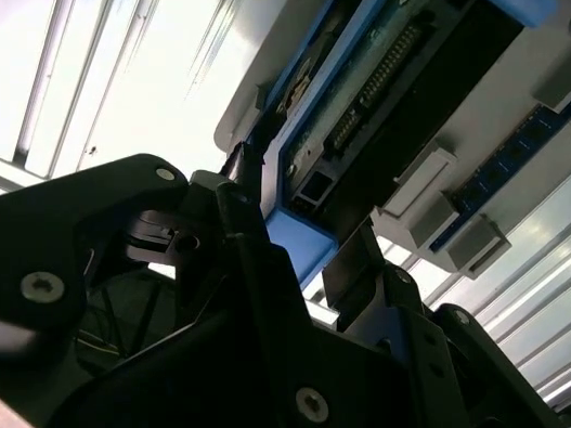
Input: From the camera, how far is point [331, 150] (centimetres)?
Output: It's 11.4 cm away.
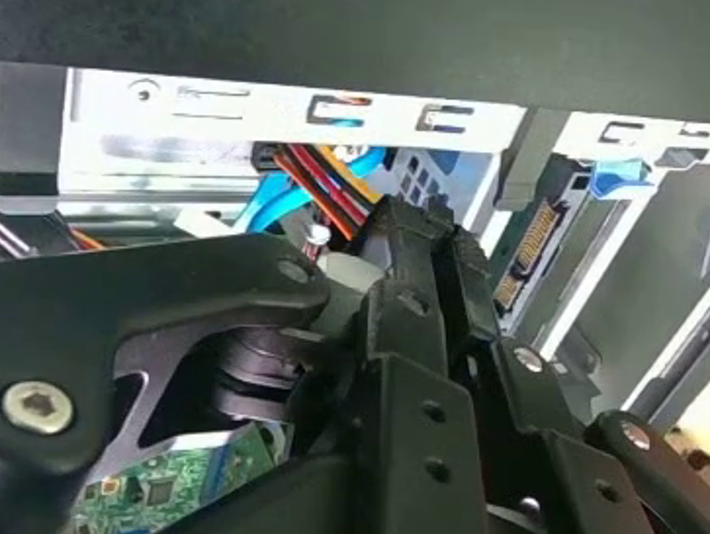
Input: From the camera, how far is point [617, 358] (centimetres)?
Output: It's 29.4 cm away.
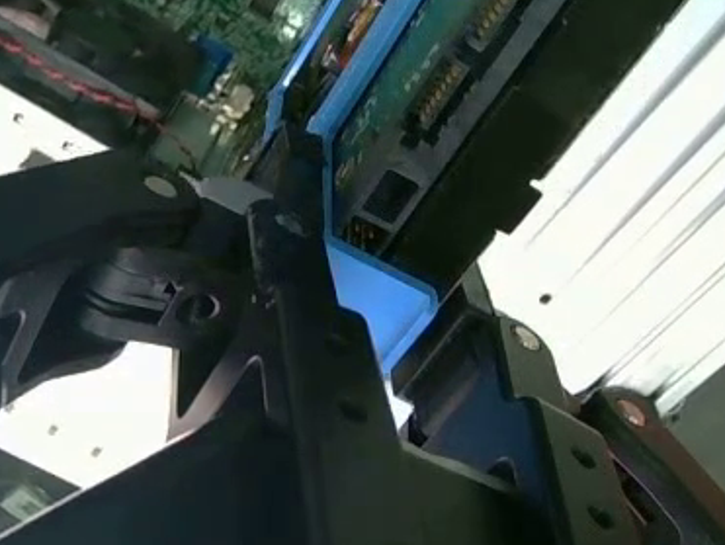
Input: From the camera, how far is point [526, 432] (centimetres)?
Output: It's 10.0 cm away.
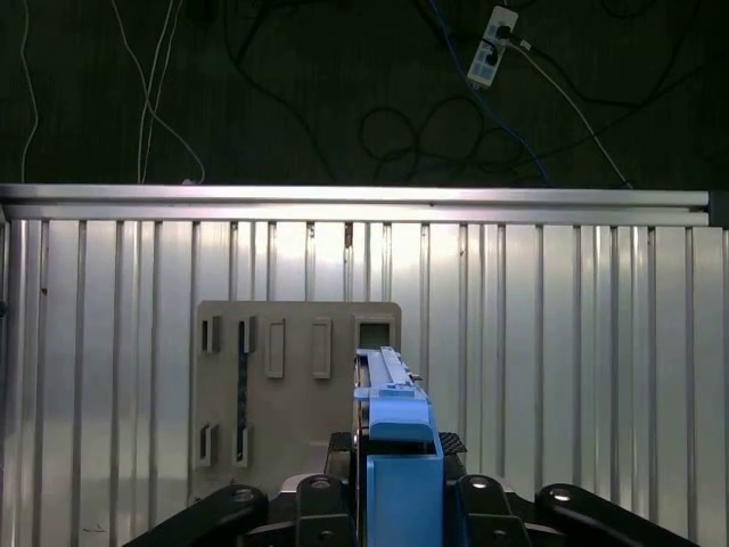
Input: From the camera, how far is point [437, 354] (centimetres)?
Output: It's 46.9 cm away.
